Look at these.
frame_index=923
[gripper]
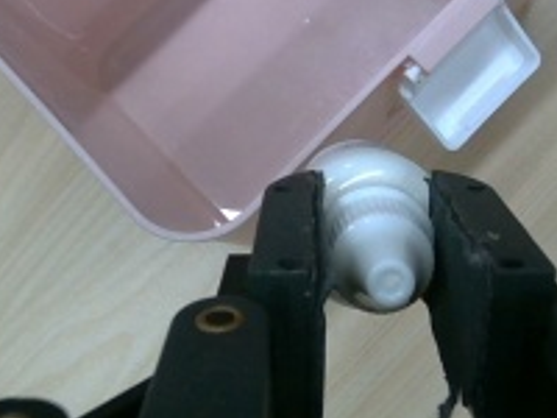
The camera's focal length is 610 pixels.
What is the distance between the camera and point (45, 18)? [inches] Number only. 11.0
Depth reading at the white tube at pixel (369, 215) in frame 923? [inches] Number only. 3.5
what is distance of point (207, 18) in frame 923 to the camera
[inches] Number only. 12.8
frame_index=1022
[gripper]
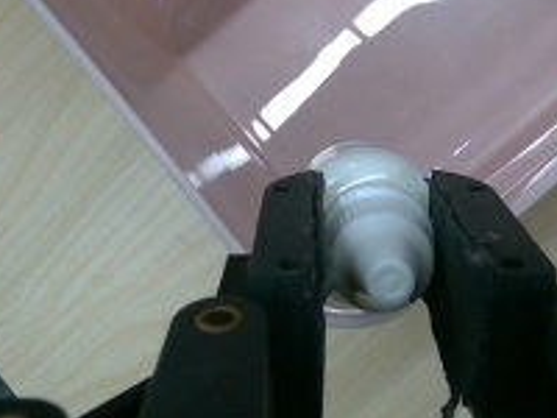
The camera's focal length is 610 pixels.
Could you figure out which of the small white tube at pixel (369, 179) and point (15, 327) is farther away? point (15, 327)
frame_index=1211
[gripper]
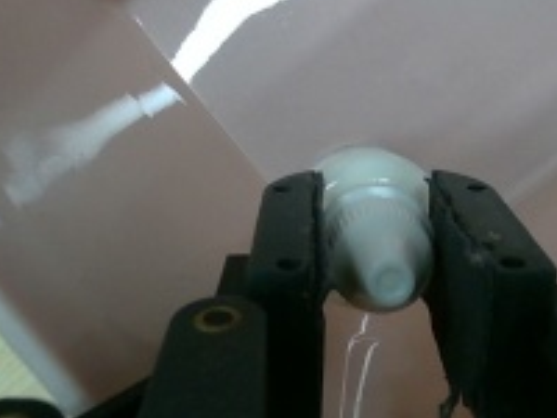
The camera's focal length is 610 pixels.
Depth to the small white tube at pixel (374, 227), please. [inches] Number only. 3.6
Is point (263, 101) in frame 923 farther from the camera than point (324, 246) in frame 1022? yes
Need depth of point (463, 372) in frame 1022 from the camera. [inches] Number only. 3.1
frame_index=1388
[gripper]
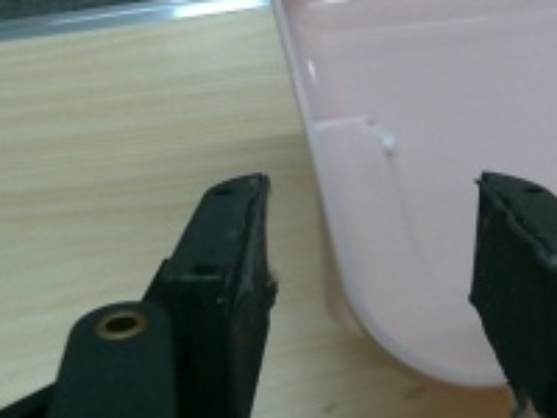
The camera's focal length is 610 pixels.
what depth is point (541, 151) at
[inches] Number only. 7.3
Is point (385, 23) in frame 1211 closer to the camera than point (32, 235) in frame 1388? yes
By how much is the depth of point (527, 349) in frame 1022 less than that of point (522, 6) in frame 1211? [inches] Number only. 3.9
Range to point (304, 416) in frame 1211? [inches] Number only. 3.1
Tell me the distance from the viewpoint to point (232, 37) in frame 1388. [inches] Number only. 12.3
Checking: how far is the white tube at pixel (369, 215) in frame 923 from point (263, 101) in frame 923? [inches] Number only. 9.2
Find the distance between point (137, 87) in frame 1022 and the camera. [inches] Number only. 6.5
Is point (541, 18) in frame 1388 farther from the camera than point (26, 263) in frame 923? no
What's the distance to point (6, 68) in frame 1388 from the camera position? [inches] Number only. 12.0
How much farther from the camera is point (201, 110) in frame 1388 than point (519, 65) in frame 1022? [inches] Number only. 1.8
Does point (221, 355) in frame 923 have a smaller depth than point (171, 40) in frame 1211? yes
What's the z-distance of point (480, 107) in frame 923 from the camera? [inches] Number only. 7.7
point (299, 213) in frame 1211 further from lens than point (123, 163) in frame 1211 no
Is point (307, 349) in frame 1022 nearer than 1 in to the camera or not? no
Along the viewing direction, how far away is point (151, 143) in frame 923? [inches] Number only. 12.6
